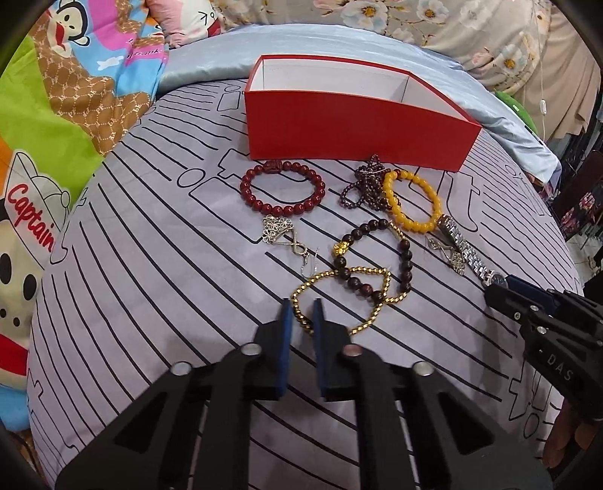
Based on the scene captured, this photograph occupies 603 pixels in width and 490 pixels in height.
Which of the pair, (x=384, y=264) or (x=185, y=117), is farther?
(x=185, y=117)

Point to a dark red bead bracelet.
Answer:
(279, 209)

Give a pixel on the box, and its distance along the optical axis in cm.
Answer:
(358,132), 17.5 cm

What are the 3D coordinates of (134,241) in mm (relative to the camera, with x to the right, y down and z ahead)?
(-126, -2, 142)

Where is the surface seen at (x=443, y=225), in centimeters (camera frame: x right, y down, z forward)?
(11.4, -1.6, 16.1)

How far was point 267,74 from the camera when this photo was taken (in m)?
0.264

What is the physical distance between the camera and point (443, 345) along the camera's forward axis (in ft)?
0.387

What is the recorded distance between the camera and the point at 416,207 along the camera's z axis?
0.179 m

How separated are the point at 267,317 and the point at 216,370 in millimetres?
61

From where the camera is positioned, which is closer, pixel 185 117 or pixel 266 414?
pixel 266 414

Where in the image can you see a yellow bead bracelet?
[400,219]

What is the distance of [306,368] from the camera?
0.111 meters

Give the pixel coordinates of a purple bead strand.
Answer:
(362, 181)

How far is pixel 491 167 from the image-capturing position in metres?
0.238

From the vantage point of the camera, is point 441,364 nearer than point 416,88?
Yes

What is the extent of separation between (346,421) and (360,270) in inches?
3.61

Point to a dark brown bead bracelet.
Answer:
(405, 256)

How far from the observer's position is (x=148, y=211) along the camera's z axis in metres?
0.157

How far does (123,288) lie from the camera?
0.402ft

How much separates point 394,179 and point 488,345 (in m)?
0.158

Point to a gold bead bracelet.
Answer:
(368, 270)

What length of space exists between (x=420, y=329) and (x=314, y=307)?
70mm

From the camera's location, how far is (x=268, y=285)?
135 mm
